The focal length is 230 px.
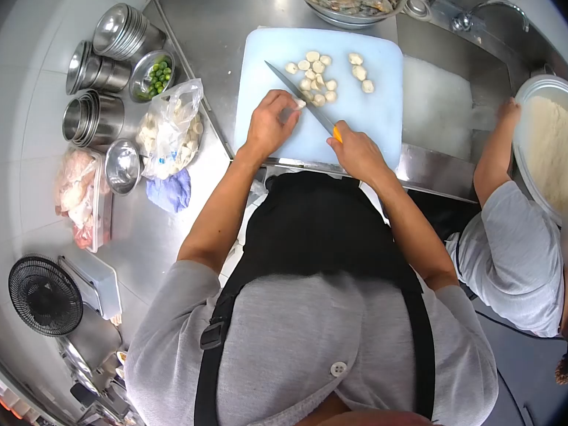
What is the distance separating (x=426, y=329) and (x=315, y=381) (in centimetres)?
12.0

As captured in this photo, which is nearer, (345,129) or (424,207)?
(345,129)

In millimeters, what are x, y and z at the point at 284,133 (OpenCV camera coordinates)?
(3, -157, 428)

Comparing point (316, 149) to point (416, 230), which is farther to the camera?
point (316, 149)

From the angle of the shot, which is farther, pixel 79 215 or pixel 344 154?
pixel 79 215

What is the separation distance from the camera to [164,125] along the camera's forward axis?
14.05 inches

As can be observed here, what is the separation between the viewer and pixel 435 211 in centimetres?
55.4

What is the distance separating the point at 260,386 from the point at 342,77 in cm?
55.1

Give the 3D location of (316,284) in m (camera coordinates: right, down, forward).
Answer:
(0.030, 0.064, 0.194)

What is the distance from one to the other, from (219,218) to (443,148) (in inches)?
32.77

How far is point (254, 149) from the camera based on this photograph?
1.372ft

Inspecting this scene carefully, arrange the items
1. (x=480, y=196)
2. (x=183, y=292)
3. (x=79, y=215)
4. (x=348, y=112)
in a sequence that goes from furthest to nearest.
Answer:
(x=79, y=215)
(x=348, y=112)
(x=480, y=196)
(x=183, y=292)

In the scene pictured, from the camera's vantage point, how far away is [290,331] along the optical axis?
0.15 m

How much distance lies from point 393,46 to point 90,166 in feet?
2.86

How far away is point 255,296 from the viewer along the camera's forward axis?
7.36 inches

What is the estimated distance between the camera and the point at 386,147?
1.493 ft

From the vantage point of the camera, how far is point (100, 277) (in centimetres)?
65.9

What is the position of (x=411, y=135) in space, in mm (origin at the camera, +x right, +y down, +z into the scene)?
(484, -292, 723)

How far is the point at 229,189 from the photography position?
40.2 cm

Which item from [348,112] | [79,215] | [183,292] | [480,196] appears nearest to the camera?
[183,292]

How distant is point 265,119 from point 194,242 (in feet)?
0.84

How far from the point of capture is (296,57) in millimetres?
435

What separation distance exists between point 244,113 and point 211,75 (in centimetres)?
16.0
